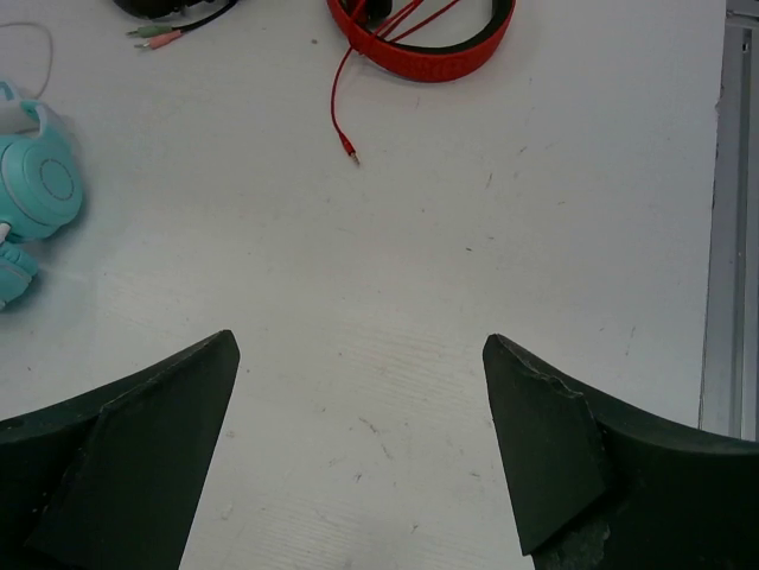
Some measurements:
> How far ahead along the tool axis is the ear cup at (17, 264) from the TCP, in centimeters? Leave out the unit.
15.4
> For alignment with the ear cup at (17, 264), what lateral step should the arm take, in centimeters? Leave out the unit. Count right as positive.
-27.2
